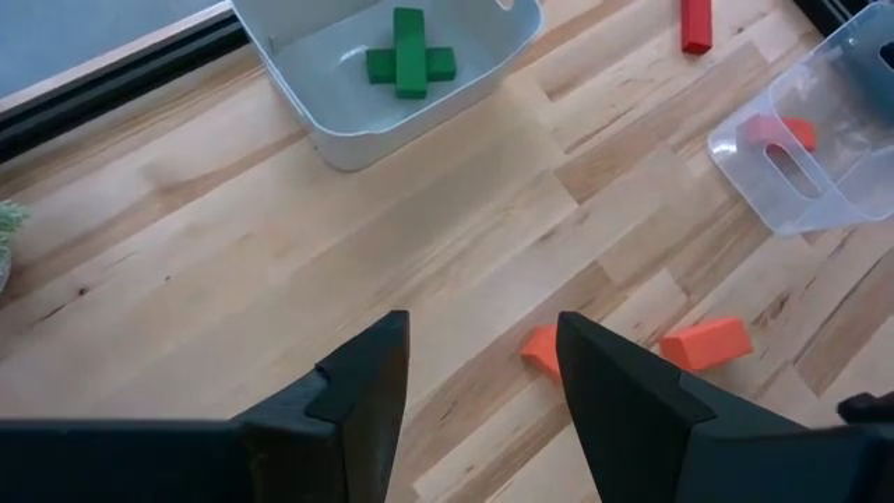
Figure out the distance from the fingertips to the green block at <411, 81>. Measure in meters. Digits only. 0.301
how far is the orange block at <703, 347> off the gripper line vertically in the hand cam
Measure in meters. down 0.135
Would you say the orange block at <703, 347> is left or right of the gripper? right
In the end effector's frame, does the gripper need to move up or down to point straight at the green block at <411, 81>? up
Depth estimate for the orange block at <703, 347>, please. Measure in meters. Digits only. 0.357
